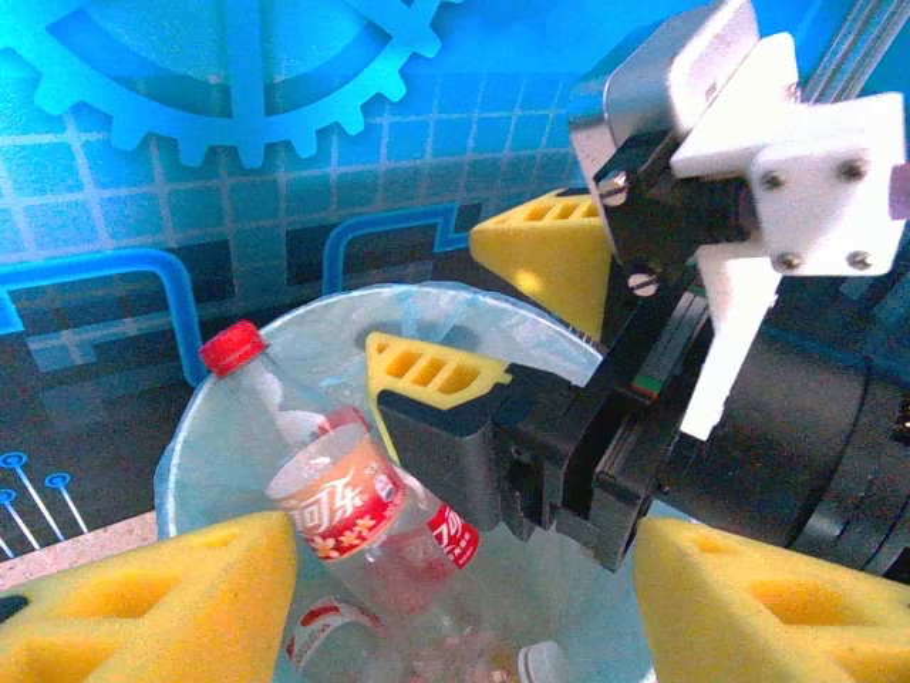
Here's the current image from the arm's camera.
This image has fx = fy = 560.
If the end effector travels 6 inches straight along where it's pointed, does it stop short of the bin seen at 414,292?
yep
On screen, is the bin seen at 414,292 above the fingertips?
yep
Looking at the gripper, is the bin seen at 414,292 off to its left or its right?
left
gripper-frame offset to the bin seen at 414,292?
1.3 inches to the left, 2.6 inches down, 10.8 inches forward
